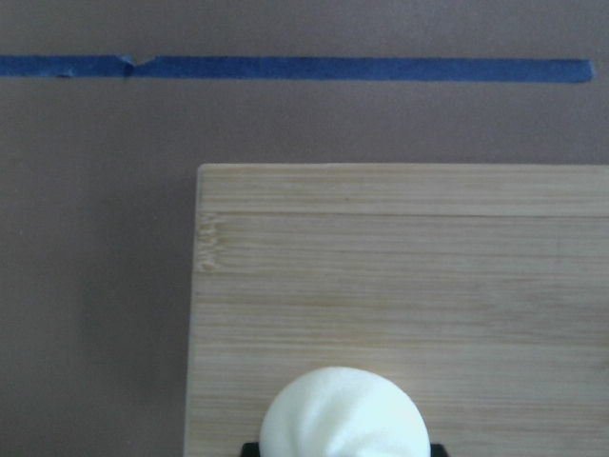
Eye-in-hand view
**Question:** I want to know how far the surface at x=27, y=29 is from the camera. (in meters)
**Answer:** That's 0.197 meters.

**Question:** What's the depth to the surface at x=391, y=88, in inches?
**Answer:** Somewhere near 7.4 inches.

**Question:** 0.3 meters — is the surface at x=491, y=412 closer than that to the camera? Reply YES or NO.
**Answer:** YES.

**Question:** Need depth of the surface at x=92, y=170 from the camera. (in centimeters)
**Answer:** Around 19.0 centimeters.

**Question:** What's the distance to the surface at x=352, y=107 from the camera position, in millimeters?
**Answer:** 187 millimeters.

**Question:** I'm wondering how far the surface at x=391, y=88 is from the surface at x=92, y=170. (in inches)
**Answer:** I'd say 5.2 inches.

